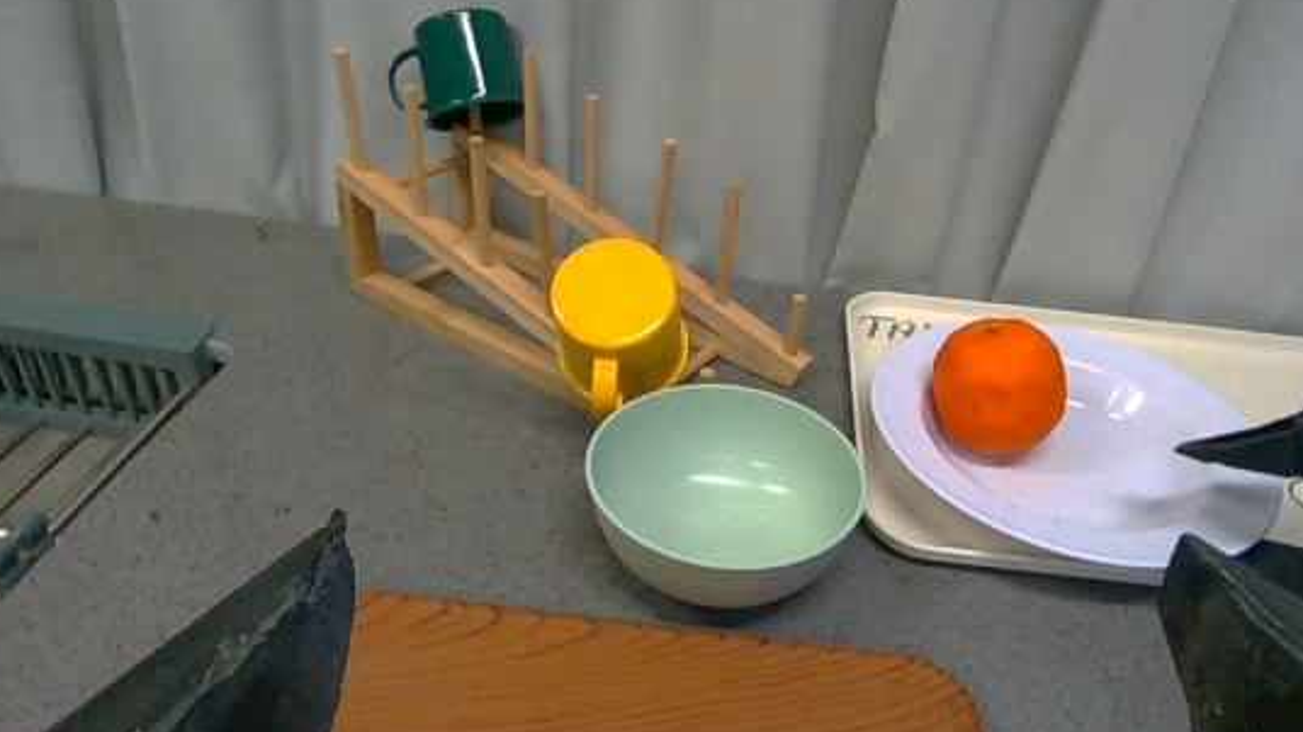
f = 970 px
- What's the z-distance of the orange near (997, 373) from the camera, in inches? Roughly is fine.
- 21 inches
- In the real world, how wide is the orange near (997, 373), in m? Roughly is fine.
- 0.07 metres
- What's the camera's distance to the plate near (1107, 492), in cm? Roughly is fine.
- 56 centimetres
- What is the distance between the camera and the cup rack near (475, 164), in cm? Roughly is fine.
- 62 centimetres
